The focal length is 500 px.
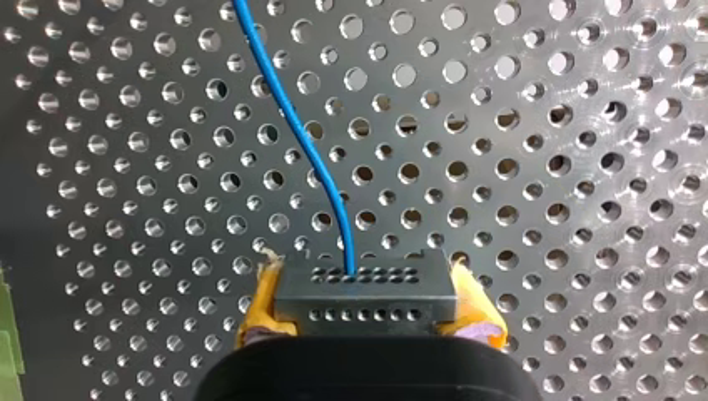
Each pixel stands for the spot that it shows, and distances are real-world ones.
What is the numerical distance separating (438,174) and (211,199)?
0.104 metres

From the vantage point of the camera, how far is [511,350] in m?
0.231

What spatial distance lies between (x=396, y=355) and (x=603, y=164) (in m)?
0.159

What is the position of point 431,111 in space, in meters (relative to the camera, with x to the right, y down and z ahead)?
(0.031, -0.042, 0.206)

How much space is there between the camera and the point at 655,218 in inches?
8.13

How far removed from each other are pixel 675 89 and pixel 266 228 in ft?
0.577

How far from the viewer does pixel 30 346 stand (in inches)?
10.43

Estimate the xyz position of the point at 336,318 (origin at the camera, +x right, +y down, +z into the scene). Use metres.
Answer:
(-0.005, 0.025, 0.123)

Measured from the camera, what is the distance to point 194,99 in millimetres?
218

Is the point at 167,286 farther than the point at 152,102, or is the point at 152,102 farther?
the point at 167,286

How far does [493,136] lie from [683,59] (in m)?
0.074

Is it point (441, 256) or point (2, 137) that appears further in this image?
point (2, 137)

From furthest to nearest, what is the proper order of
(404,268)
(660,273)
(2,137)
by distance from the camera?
(2,137) → (660,273) → (404,268)

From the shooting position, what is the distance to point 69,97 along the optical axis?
0.226m

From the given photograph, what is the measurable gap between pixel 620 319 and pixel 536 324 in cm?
3.5

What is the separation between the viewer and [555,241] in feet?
0.703

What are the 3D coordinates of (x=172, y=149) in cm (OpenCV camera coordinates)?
(-8.2, -2.9, 22.6)

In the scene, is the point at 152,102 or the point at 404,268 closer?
the point at 404,268

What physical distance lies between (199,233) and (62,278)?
0.077m

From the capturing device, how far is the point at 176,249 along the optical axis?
23.9cm

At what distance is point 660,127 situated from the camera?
0.197 meters

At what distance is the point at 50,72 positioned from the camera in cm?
22.3

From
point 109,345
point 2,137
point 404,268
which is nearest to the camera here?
point 404,268
